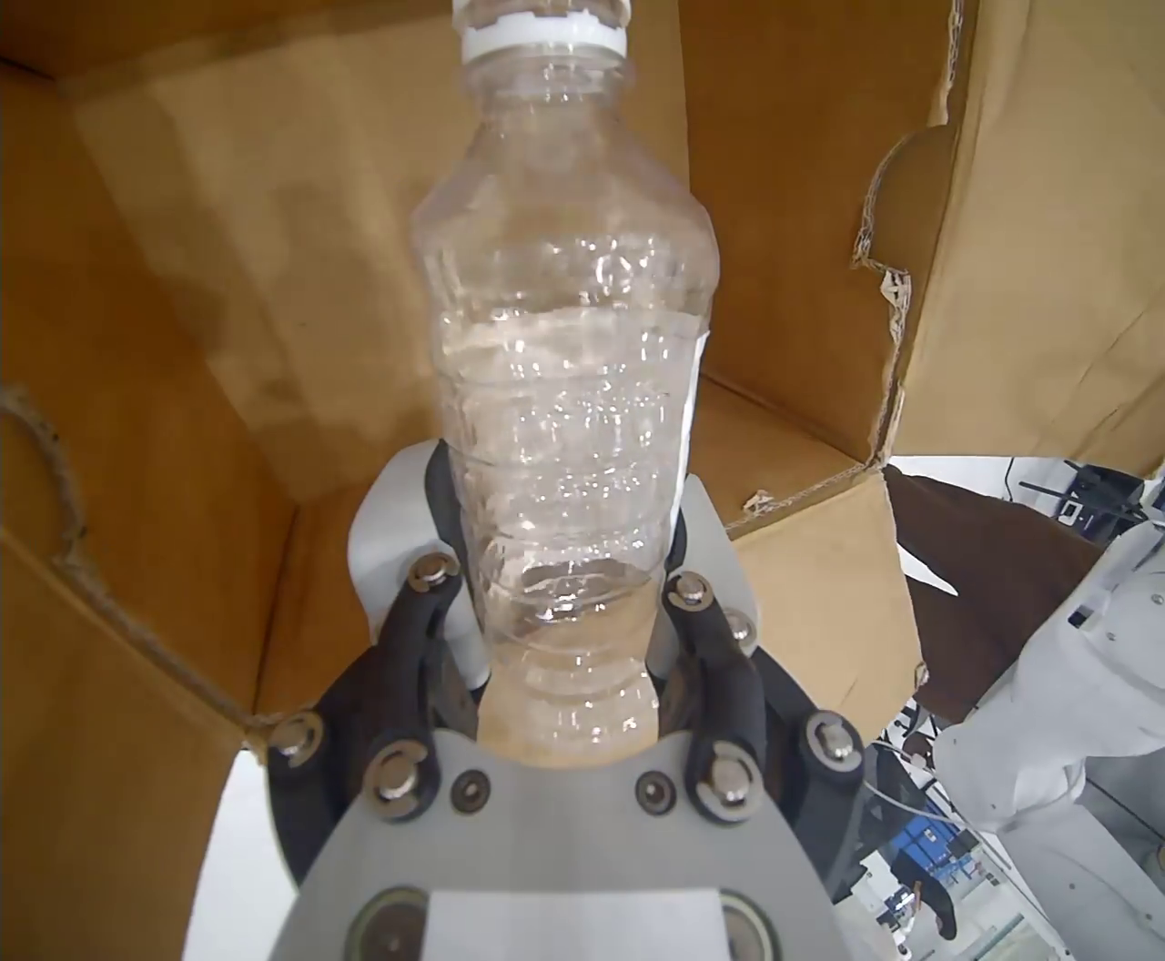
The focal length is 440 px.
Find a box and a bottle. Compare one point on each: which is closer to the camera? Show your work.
Box: at (216, 338), depth ≈ 21.2 cm
Bottle: at (572, 268), depth ≈ 7.5 cm
Comparison: 7.5 < 21.2
Answer: bottle
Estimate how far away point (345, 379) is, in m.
0.245
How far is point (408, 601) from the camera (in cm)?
8.8
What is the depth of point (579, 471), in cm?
9.1
